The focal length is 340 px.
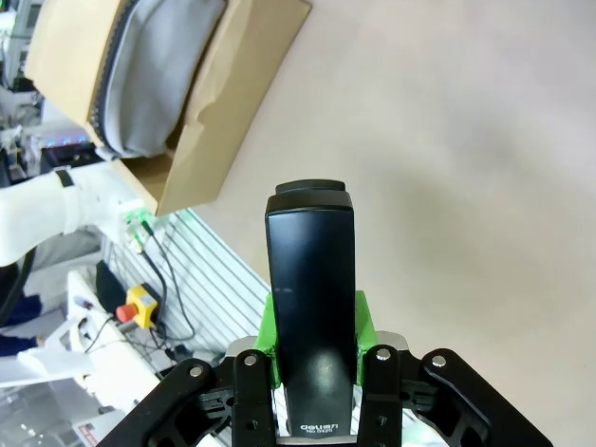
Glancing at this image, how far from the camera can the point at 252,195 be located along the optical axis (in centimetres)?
36.4

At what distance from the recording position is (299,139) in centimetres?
31.9

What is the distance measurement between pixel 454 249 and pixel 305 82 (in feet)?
0.650

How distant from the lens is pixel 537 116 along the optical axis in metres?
0.207

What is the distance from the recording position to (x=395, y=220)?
0.290m

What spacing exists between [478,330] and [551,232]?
4.29 inches

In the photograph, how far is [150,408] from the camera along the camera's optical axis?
0.081m

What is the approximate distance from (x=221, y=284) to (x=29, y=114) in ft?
6.534

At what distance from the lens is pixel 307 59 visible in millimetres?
293

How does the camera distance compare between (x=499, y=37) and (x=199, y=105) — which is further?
(x=199, y=105)

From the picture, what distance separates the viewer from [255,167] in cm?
35.3

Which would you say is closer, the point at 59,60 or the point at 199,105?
the point at 199,105

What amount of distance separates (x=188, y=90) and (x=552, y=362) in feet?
1.569

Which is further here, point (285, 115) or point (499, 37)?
point (285, 115)

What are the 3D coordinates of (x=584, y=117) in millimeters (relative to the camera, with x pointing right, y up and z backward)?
(215, 81, -186)

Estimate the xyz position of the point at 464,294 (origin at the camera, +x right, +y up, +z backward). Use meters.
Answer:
(0.144, -0.061, -0.271)

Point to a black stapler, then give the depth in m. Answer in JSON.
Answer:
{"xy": [310, 298], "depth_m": 0.109}

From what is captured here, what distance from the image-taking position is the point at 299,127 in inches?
12.44
